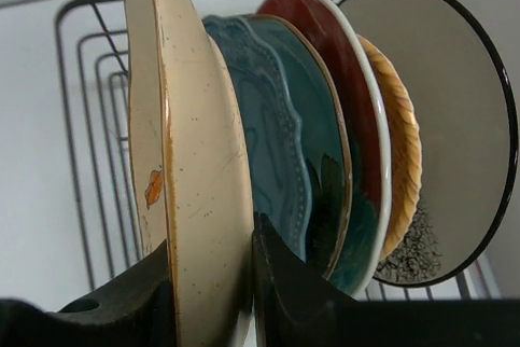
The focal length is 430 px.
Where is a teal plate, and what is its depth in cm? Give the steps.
Position in the image: (315, 100)
Edges: (284, 22), (340, 251)
Apparent size = sqrt((340 - 284)^2 + (251 - 22)^2) = 236 px
Real size ≈ 13.1 cm
Depth = focal length * real size / apparent size = 430 * 13.1 / 236 = 23.9 cm
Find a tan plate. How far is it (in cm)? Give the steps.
Position in the image: (406, 146)
Edges: (386, 57), (404, 235)
Apparent size = sqrt((404 - 386)^2 + (235 - 57)^2) = 179 px
Real size ≈ 10.7 cm
Depth = focal length * real size / apparent size = 430 * 10.7 / 179 = 25.7 cm
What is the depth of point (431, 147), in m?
0.26
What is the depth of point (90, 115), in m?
0.40
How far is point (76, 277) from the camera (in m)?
0.37
